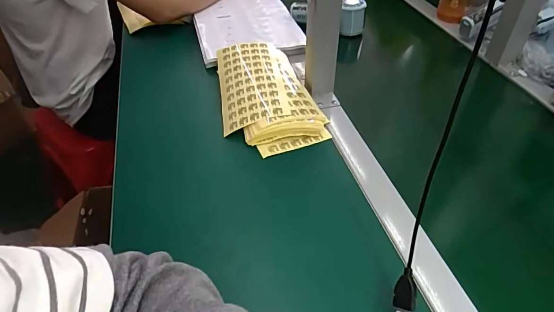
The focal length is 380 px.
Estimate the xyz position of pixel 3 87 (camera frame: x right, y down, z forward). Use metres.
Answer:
(-1.033, -0.258, 1.429)

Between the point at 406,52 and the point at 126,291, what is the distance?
942mm

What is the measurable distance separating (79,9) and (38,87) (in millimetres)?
239

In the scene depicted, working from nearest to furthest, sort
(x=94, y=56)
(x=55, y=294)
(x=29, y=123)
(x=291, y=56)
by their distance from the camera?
(x=55, y=294)
(x=291, y=56)
(x=94, y=56)
(x=29, y=123)

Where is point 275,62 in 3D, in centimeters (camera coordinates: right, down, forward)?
(-0.3, -15.6, 63.2)

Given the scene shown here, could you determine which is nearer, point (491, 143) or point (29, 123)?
point (491, 143)

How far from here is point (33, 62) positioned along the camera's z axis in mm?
819

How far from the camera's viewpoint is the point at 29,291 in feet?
0.768

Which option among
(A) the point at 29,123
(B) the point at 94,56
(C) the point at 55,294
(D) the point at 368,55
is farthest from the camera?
(A) the point at 29,123

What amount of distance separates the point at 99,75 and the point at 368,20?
0.707 meters

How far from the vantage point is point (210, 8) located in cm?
80.0

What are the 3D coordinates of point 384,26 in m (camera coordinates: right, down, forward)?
(0.287, -0.346, 1.014)

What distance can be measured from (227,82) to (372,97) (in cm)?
62.5

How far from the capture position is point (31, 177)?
1944 millimetres

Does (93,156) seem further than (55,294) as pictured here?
Yes

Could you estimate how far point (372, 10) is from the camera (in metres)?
1.013

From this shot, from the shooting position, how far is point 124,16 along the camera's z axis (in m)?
0.792

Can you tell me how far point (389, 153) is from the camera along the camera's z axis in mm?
1167

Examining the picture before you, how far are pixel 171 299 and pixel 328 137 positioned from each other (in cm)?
32.4

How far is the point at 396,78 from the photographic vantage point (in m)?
1.072

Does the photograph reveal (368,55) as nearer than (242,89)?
No

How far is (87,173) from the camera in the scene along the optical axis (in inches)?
40.21

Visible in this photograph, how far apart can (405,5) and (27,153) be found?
1.871 metres
